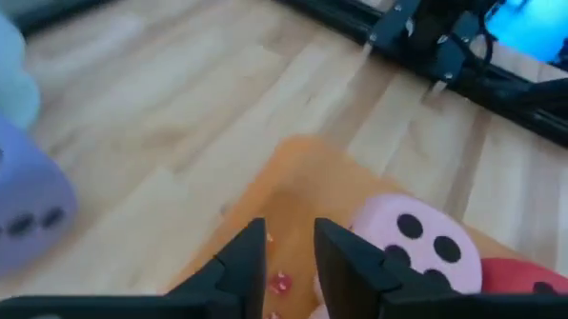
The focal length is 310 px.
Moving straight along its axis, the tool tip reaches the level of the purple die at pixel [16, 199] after 6.9 centimetres.
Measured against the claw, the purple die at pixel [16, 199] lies left.
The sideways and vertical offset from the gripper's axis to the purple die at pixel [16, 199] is 15.8 centimetres to the left and 2.1 centimetres down.
